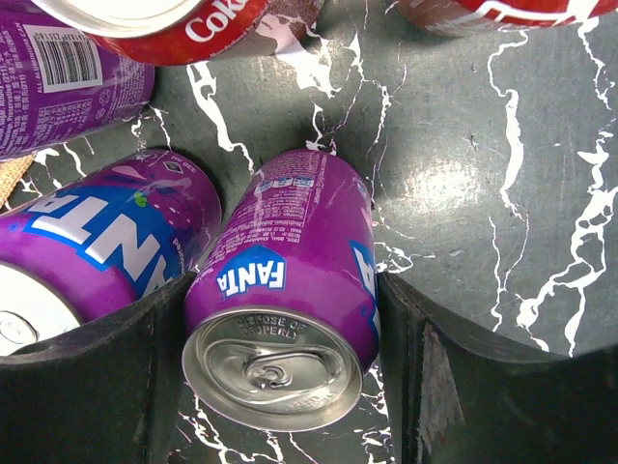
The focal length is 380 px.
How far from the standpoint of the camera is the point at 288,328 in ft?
0.324

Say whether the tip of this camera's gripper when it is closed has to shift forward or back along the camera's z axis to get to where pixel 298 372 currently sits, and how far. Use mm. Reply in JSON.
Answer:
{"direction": "back", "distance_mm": 41}

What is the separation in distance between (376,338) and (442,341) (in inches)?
1.38

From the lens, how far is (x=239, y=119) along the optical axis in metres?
0.194

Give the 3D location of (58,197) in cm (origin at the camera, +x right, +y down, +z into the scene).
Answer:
(-9.0, -1.4, 13.4)

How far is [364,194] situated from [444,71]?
67 mm

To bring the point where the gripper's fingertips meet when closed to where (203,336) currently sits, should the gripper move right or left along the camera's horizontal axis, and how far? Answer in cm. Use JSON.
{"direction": "left", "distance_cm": 2.1}

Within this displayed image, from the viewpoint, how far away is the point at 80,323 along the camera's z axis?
0.114 metres

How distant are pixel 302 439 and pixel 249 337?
0.240 metres

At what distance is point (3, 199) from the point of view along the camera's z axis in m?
0.231

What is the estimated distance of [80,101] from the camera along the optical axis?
0.449ft

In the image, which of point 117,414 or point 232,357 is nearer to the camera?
point 117,414

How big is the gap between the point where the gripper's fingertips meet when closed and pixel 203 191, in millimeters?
75

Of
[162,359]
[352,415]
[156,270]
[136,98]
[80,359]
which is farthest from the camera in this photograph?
[352,415]

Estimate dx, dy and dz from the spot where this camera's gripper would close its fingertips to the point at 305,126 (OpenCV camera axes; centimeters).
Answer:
(0.6, -7.2, 4.3)

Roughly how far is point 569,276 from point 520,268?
0.089 ft

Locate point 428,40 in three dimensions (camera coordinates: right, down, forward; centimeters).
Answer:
(5.3, -8.7, 16.8)

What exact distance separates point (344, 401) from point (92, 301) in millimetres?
83

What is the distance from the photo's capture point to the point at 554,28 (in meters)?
0.160

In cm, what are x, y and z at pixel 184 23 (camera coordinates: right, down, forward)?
(-2.6, -4.3, 7.7)

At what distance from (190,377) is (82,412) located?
0.166 feet

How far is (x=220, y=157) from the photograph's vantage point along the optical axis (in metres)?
0.205

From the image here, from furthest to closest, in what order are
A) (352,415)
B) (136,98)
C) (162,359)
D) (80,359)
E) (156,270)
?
(352,415) > (136,98) > (156,270) > (162,359) > (80,359)

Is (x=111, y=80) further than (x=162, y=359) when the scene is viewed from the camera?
Yes

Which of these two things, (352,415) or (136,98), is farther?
(352,415)

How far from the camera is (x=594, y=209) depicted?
0.192 meters

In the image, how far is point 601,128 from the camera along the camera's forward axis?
0.175m
